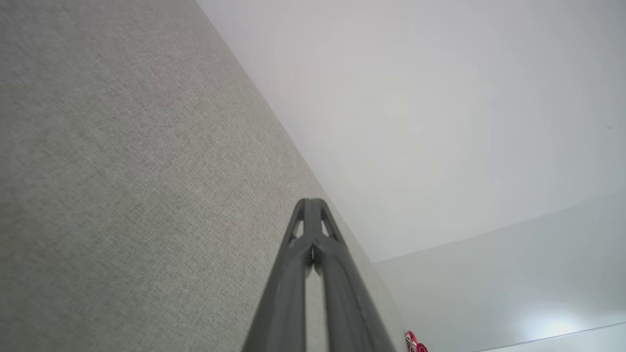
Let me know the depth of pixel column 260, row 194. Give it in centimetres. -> 26.3
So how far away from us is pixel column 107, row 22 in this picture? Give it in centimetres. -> 19.1
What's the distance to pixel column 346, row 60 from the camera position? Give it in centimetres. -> 50.4
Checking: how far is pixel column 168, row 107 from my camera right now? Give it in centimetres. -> 20.4
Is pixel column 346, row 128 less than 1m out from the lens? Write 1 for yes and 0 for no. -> 1
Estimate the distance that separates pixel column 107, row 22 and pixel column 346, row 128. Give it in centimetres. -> 48.1
